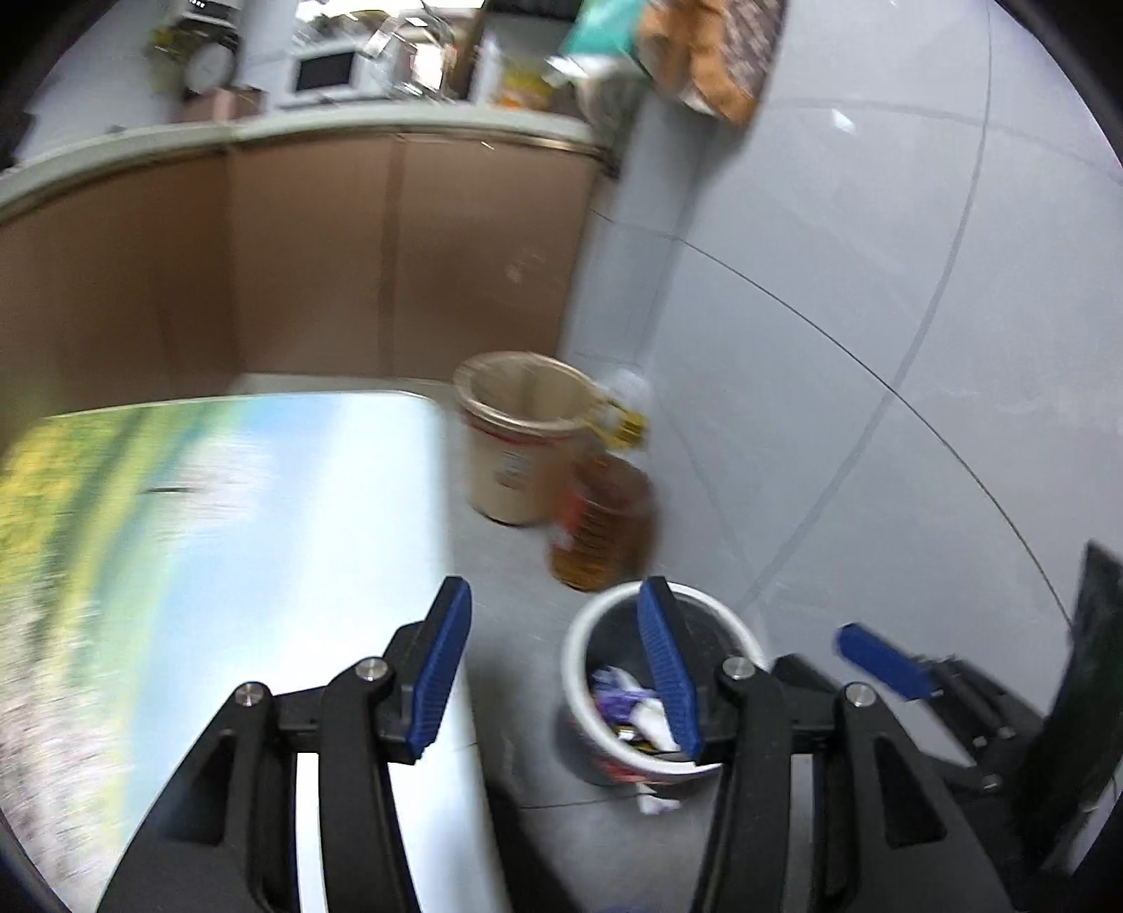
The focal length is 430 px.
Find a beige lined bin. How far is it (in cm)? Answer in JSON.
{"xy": [521, 451], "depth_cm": 75.4}
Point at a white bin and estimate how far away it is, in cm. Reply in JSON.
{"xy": [577, 634], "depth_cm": 45.3}
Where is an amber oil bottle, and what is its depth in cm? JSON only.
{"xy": [605, 525], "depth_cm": 71.2}
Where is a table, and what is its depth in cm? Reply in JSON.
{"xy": [247, 562], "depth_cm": 21.9}
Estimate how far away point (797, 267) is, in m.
0.432
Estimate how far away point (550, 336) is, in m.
1.066
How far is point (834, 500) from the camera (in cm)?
38.1
